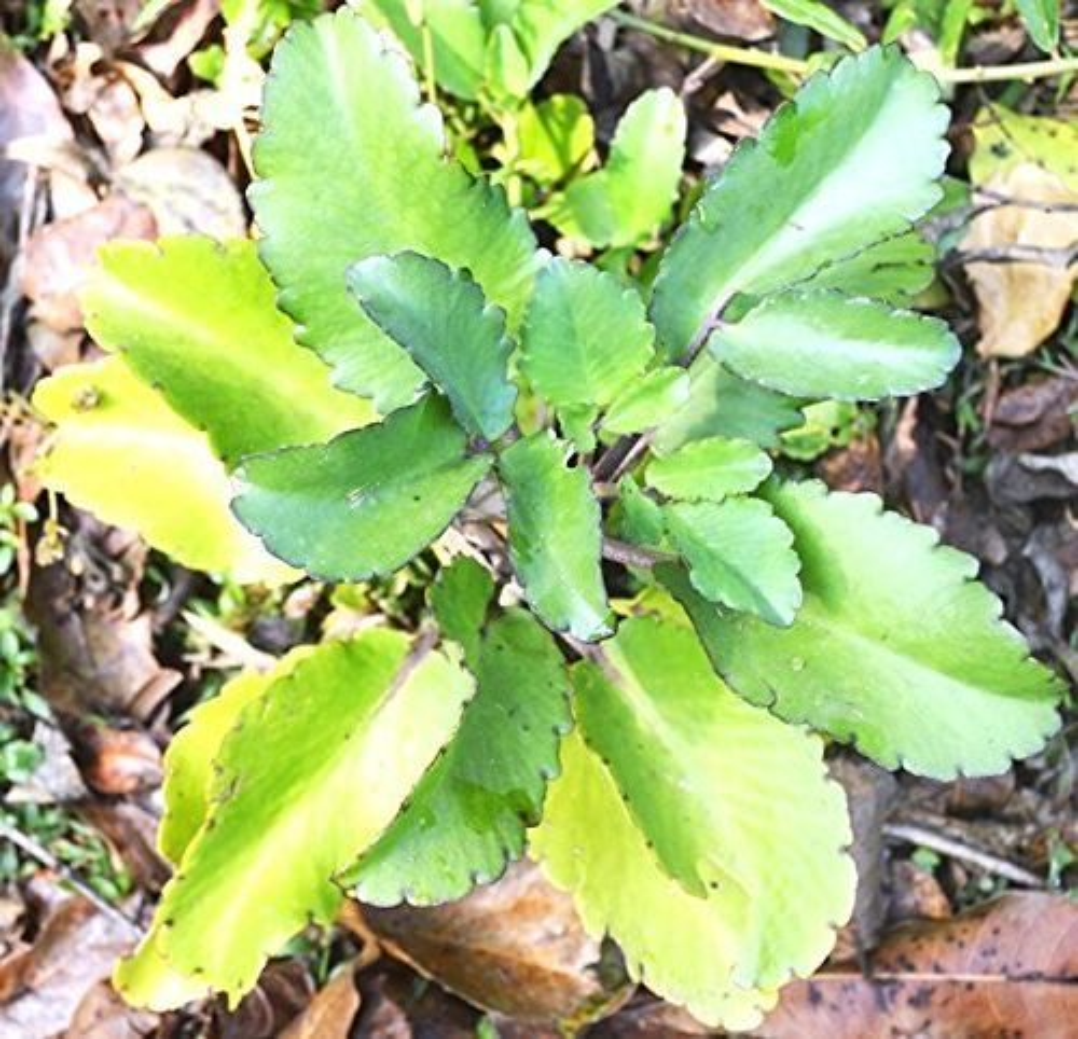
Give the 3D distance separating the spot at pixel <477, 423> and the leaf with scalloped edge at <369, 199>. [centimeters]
6.6 centimeters
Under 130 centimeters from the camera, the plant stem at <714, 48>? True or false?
True
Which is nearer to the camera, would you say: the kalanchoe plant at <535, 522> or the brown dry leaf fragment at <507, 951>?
The kalanchoe plant
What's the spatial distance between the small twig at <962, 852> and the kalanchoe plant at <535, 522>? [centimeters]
25.4 centimeters
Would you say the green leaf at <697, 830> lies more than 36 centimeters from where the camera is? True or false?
True
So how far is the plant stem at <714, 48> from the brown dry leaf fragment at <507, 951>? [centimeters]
28.0 centimeters
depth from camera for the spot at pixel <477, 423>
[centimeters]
58.7 centimeters
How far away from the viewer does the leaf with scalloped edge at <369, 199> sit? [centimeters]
61.0 centimeters
